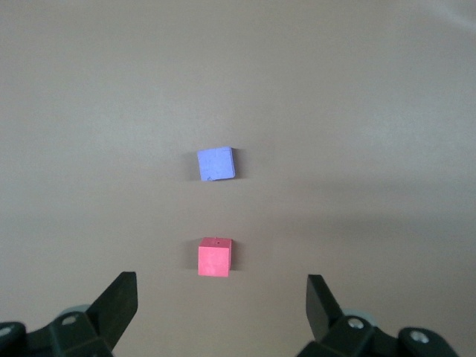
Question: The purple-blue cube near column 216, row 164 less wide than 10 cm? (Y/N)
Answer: Y.

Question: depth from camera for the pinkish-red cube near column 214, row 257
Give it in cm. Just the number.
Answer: 56.1

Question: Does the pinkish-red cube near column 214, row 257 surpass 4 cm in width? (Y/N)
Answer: Y.

